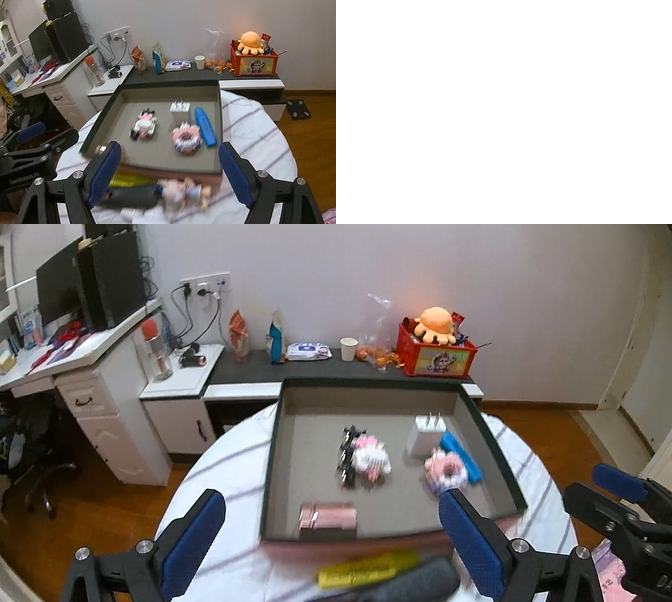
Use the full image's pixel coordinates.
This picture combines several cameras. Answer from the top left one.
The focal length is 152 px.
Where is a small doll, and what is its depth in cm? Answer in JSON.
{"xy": [184, 189], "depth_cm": 20.6}
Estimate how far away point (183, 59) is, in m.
1.212
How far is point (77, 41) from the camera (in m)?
1.014
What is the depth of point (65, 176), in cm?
28.5
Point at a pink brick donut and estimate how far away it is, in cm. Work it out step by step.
Position in the image: (186, 140)
Opposite edges: (172, 139), (201, 135)
Size in the image = sqrt((201 - 172)^2 + (139 - 135)^2) = 29 px
Real size ≈ 5.6 cm
Depth = focal length * real size / size in the image = 152 * 5.6 / 29 = 29.4 cm
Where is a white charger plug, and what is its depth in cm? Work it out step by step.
Position in the image: (180, 112)
Opposite edges: (179, 102), (180, 124)
Size in the image = sqrt((180 - 179)^2 + (124 - 102)^2) = 22 px
Real size ≈ 4.9 cm
Depth = focal length * real size / size in the image = 152 * 4.9 / 22 = 33.9 cm
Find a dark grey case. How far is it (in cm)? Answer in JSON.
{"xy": [130, 198], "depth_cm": 21.5}
